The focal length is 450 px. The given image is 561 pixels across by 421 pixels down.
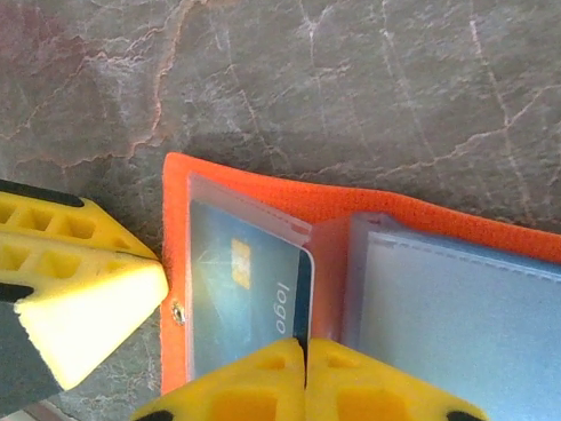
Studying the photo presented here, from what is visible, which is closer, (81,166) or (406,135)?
(406,135)

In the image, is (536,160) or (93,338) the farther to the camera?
(93,338)

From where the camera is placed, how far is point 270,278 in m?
0.100

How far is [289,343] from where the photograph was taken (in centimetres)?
8.7

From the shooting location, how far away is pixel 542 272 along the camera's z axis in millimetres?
80

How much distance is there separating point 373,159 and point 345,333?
1.64 inches

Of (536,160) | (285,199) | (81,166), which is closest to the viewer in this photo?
(536,160)

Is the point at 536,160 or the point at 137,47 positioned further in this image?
the point at 137,47

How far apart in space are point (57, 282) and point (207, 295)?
4.0cm

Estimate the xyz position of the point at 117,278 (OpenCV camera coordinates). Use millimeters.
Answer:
(-46, 19, 130)

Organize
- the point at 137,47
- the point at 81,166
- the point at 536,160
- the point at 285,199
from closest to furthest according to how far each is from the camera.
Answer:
the point at 536,160 < the point at 285,199 < the point at 137,47 < the point at 81,166

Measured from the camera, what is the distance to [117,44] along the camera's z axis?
0.158m

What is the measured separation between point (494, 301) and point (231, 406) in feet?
0.174

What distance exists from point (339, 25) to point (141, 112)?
0.078 meters

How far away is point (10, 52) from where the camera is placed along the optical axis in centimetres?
19.9

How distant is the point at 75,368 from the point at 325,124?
97 mm

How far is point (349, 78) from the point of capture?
110 millimetres

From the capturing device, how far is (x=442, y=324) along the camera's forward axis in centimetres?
9.2

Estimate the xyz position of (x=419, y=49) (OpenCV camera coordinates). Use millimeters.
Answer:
(32, -37, 99)

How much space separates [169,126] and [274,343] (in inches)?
3.43

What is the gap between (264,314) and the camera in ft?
0.338

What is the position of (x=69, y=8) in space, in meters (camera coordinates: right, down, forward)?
(-0.081, -0.077, 0.172)

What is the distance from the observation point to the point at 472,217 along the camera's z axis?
0.095m
